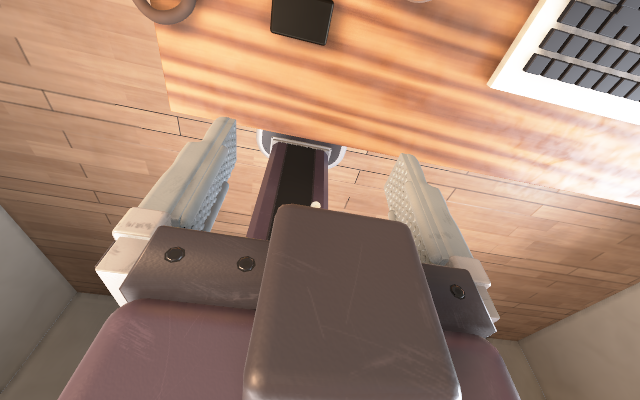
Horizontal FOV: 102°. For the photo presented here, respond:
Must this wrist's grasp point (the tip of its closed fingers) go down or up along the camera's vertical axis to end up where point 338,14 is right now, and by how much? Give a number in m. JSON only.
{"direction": "up", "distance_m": 0.260}

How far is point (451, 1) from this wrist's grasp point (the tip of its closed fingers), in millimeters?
406

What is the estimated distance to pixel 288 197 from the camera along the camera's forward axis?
865 mm

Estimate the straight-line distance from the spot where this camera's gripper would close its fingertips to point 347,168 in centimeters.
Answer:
137.7

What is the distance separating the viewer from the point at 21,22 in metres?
1.053

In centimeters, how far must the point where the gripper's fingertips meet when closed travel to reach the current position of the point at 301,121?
38.9

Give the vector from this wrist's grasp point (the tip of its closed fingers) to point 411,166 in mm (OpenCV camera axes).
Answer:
(52, 8, -13)

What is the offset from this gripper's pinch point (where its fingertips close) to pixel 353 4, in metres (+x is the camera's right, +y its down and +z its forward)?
(0.052, -0.269, 0.234)

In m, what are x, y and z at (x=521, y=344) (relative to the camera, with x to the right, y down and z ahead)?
(2.517, 1.805, 3.225)

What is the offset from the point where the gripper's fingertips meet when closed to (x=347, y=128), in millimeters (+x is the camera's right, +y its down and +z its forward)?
(58, -120, 373)

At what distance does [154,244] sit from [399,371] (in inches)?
2.47

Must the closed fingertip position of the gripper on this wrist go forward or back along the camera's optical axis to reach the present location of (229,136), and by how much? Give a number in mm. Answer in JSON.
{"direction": "back", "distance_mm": 24}

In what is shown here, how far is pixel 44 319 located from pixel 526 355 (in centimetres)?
510.4

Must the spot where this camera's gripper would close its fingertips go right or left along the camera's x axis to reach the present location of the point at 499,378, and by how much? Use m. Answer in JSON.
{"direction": "right", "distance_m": 0.043}

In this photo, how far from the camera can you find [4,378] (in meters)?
2.025

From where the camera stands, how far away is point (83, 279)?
245.7 cm

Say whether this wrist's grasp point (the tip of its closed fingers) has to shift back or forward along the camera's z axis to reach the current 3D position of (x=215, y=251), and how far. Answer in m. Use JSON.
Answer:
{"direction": "back", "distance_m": 0.088}

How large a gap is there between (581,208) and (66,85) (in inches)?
118.55

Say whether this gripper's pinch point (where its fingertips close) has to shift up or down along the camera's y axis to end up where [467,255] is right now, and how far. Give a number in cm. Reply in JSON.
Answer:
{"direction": "down", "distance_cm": 4.8}

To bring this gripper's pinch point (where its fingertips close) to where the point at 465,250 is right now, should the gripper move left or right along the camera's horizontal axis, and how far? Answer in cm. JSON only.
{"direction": "right", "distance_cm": 6.0}
